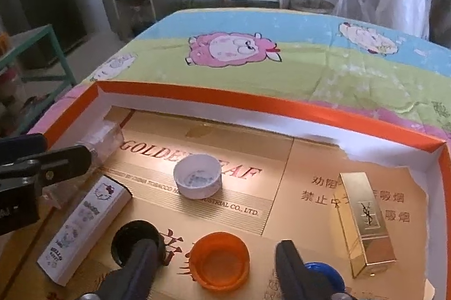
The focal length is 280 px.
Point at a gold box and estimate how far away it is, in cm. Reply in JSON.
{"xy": [368, 240], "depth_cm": 12.0}
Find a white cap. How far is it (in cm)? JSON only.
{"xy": [196, 173], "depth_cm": 17.2}
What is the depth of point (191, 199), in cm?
17.2
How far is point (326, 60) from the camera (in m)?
0.275
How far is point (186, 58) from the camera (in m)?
0.308
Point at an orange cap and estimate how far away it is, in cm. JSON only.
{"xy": [219, 260], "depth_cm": 14.2}
